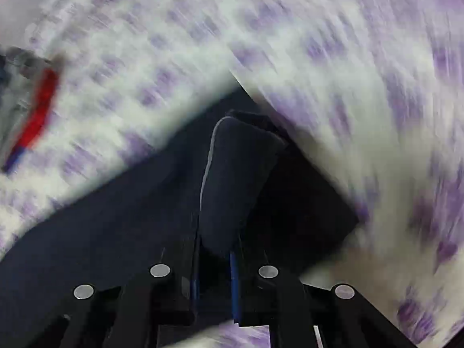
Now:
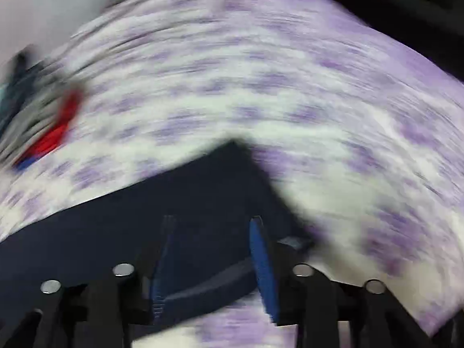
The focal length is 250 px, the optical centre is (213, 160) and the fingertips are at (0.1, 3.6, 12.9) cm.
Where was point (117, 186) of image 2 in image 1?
[117, 169]
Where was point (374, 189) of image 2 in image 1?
[421, 145]
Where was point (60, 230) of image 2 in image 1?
[65, 230]
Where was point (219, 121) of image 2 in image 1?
[216, 71]
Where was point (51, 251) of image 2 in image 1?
[60, 255]
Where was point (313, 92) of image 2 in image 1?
[324, 23]
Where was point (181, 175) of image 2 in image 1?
[184, 144]
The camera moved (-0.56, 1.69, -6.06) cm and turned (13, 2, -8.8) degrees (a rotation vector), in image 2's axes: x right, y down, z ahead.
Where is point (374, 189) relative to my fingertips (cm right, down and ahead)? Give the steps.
In image 1: (421, 145)
Lens distortion: noticeable, but triangulation still works here
Without the rotation = (421, 145) rotated by (-13, -2, 8.8) degrees = (407, 233)
Parallax in y = 233 - 189 = 44 px
Pixels from centre = 233 - 160 = 73 px
Depth = (focal length · move down - pixels from centre · move ahead) / parallax = (250 · 1.69 - 73 · (-6.06)) / 44 = (422.5 - (-442.38)) / 44 = 864.88 / 44 = 19.7 cm
Right of the camera ≈ 15.1 cm
Down from the camera ≈ 2.7 cm
From the fingertips = (right, down, depth) - fingertips = (15.1, 2.7, 19.7) - (0.1, 3.6, 12.9) = (15.0, -0.9, 6.8) cm
Between the fingers? no
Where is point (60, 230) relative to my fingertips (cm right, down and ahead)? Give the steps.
In image 1: (65, 230)
Lens distortion: too large to triangulate
Depth ≈ 26.8 cm
Right of the camera ≈ -19.7 cm
Down from the camera ≈ 9.0 cm
From the fingertips = (right, down, depth) - fingertips = (-19.7, 9.0, 26.8) - (0.1, 3.6, 12.9) = (-19.8, 5.4, 13.9) cm
Between the fingers? no
